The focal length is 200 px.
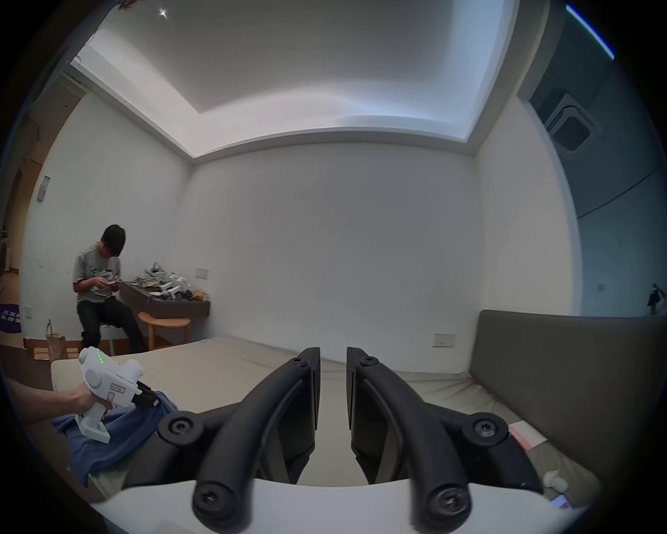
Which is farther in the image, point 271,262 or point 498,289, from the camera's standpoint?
point 271,262

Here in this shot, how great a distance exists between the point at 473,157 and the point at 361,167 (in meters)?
1.105

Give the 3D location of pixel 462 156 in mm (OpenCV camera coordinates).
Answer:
(1184, -1023, 1377)

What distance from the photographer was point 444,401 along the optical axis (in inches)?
30.68

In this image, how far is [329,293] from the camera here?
142.7 cm

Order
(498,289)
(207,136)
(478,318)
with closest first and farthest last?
(498,289) < (478,318) < (207,136)

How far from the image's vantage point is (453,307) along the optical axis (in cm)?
124.5

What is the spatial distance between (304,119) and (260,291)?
5.764ft

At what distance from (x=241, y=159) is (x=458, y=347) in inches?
106.74

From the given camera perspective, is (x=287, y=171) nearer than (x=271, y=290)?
No

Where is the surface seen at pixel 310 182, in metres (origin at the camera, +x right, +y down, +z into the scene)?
(-0.206, -0.732, 1.600)

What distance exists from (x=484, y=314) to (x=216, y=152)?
3.027m

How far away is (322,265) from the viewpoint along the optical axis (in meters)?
1.468

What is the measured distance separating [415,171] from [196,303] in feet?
7.226

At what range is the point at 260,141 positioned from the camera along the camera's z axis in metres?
1.658

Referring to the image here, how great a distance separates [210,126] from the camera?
169.6 centimetres

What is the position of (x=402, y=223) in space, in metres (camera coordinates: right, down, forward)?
(0.514, -0.330, 1.405)

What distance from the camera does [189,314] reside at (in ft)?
4.465

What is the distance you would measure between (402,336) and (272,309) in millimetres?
1007

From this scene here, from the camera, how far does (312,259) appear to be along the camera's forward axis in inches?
58.61

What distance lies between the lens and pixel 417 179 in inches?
56.24

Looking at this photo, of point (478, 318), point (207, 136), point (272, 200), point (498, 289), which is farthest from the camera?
point (207, 136)

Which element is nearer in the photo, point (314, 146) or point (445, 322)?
point (445, 322)
